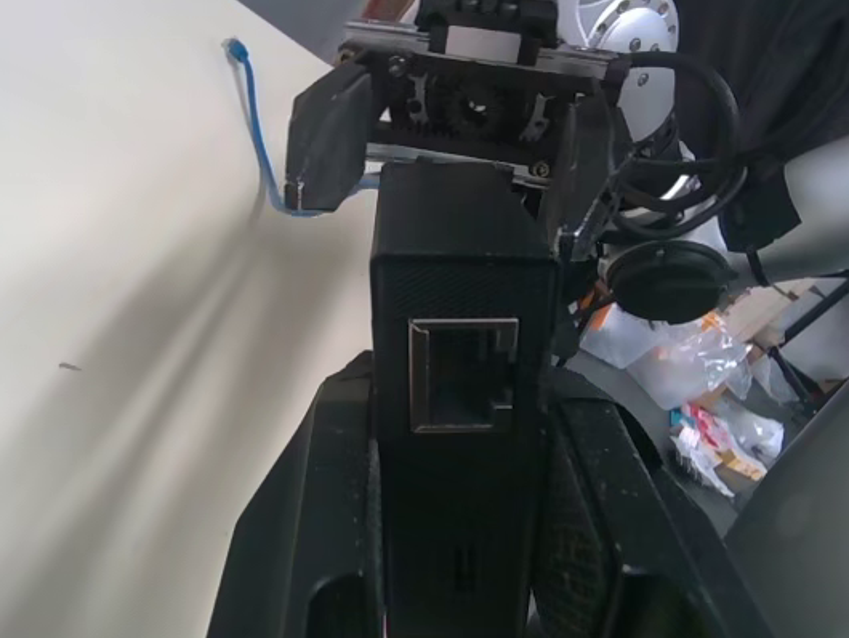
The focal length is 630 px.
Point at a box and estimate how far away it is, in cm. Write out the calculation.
Pixel: (460, 415)
Edge pixels: (372, 405), (540, 405)
Size in pixels = 540 − 372 = 168 px
Physical size ≈ 2.0 cm
Depth = focal length × physical size / size in pixels = 630 × 2.0 / 168 = 7.5 cm
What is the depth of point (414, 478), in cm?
7.7
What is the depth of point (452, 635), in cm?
8.6
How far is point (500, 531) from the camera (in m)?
0.08
